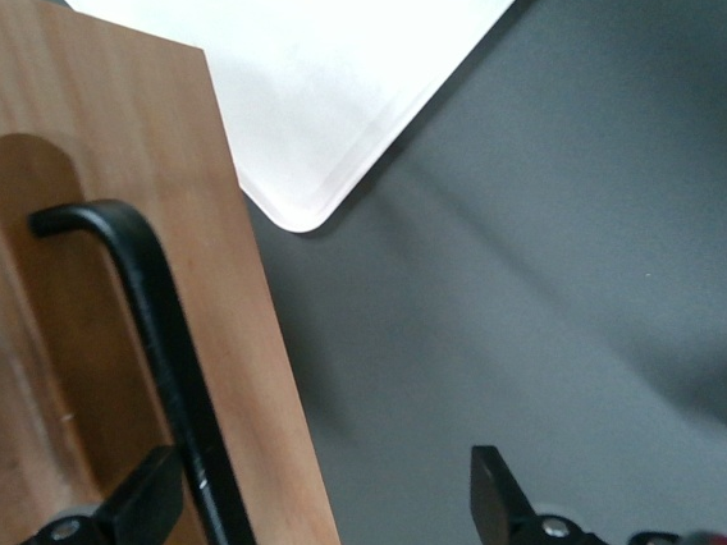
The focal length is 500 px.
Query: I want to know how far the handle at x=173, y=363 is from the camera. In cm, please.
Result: Approximately 12.4 cm.
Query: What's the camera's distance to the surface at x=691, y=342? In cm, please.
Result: Roughly 31.9 cm.
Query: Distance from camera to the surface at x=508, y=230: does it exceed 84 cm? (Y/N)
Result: N
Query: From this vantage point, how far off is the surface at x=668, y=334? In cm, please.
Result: Approximately 32.3 cm.
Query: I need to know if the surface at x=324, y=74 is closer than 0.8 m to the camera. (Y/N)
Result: Y
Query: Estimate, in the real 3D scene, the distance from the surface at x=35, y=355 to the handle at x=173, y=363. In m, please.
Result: That's roughly 0.035 m.
